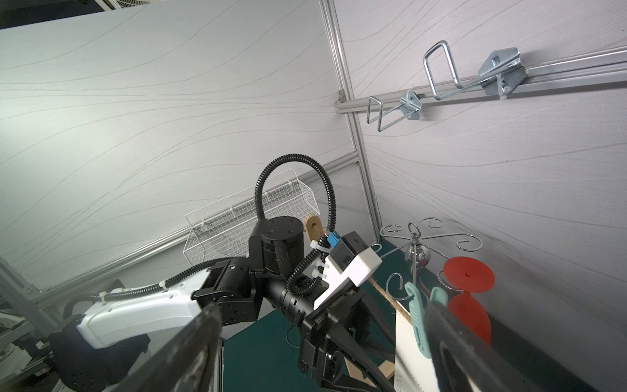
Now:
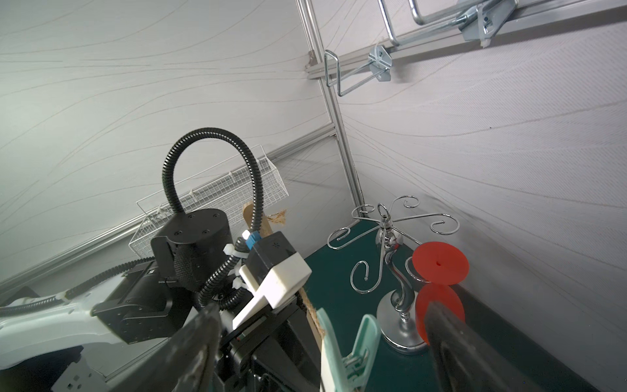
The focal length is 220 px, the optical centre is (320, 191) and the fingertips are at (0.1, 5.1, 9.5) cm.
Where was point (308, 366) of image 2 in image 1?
[376, 339]
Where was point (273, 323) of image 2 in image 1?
[348, 302]
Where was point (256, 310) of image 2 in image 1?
[338, 289]
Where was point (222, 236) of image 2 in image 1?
[300, 237]
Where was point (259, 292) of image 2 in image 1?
[344, 274]
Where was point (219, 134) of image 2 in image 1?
[303, 159]
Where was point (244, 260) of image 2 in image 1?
[324, 253]
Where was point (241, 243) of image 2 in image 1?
[323, 239]
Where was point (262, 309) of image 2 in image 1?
[343, 289]
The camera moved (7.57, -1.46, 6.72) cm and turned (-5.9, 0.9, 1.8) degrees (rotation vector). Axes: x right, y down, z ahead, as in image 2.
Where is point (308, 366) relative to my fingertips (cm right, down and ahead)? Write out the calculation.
In image 1: (376, 339)
Lens distortion: small
Without the rotation = (376, 339) rotated by (5.9, -0.9, -1.8) degrees = (373, 306)
Parallax in x = 373 - 308 = 65 px
Pixels from centre = 373 - 320 = 53 px
Depth = (focal length · move right - pixels from centre · move ahead) / parallax = (220 · 7.57 - 53 · 6.72) / 65 = (1665.4 - 356.16) / 65 = 1309.24 / 65 = 20.1 cm
Right of the camera ≈ -1.1 cm
Down from the camera ≈ 14.9 cm
From the fingertips = (right, down, depth) - fingertips = (-1.1, 14.9, 20.1) - (0.1, 5.1, 9.5) = (-1.2, 9.8, 10.6) cm
Between the fingers? no
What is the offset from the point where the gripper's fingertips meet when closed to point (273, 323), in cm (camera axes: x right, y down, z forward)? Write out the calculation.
In image 1: (348, 302)
Lens distortion: small
Without the rotation = (348, 302) rotated by (5.9, -0.9, -1.8) degrees = (346, 274)
Parallax in x = 346 - 273 = 73 px
Pixels from centre = 346 - 320 = 26 px
Depth = (focal length · move right - pixels from centre · move ahead) / parallax = (220 · 7.57 - 26 · 6.72) / 73 = (1665.4 - 174.72) / 73 = 1490.68 / 73 = 20.4 cm
Right of the camera ≈ -4.4 cm
Down from the camera ≈ 11.4 cm
From the fingertips = (right, down, depth) - fingertips = (-4.4, 11.4, 20.4) - (0.1, 5.1, 9.5) = (-4.5, 6.3, 10.9) cm
Between the fingers? no
